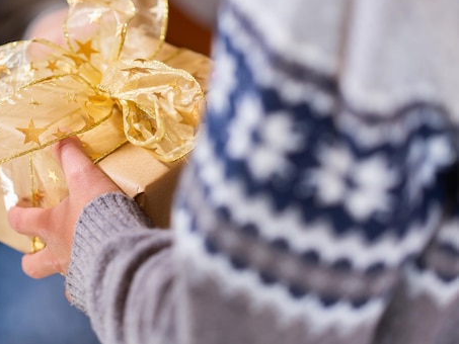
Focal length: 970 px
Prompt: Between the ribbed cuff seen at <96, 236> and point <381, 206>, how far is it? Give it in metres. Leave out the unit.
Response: 0.178

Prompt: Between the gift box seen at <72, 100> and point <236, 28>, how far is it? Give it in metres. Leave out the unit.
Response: 0.203

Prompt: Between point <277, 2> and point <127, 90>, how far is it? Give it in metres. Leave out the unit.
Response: 0.200

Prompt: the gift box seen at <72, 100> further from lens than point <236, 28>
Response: yes

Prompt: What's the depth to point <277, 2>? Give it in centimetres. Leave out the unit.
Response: 45.1

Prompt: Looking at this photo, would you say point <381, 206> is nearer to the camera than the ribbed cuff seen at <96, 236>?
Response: yes

